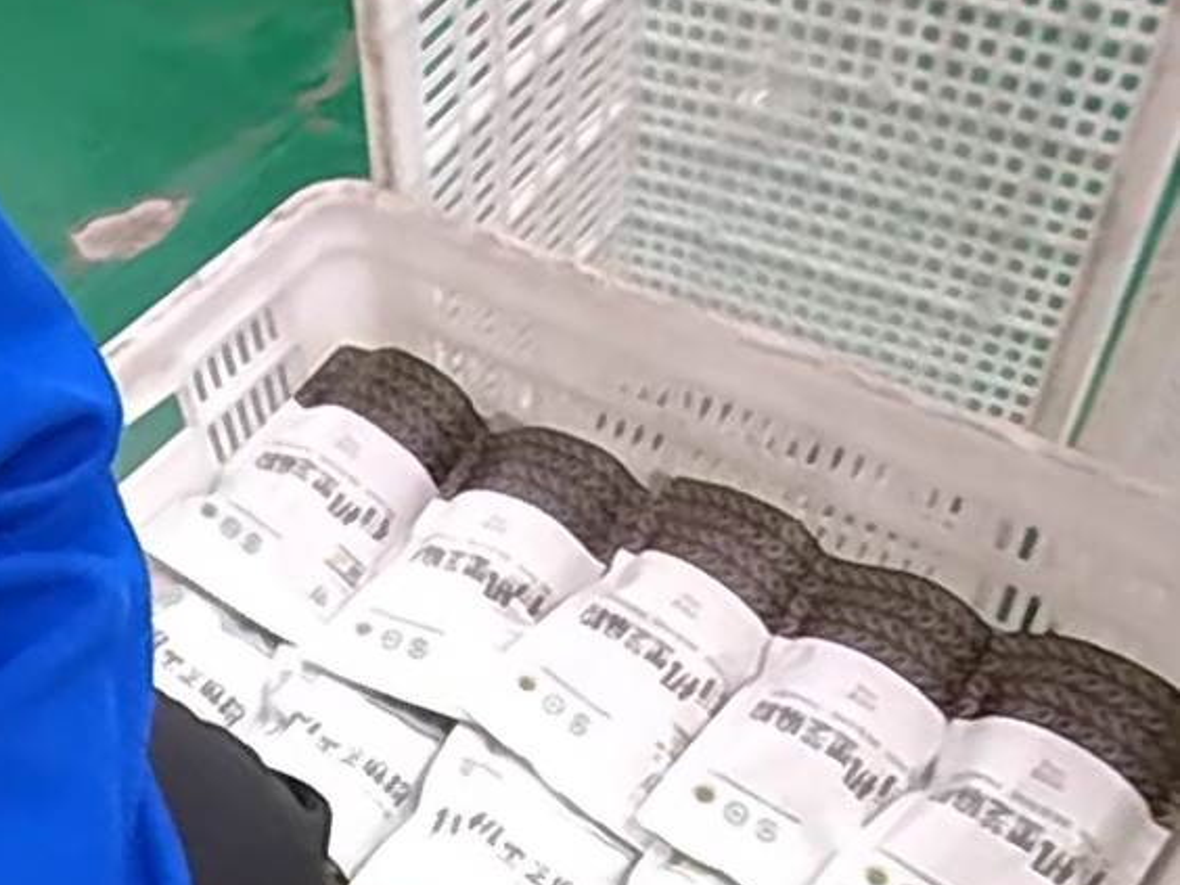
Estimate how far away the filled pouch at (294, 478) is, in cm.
88.7
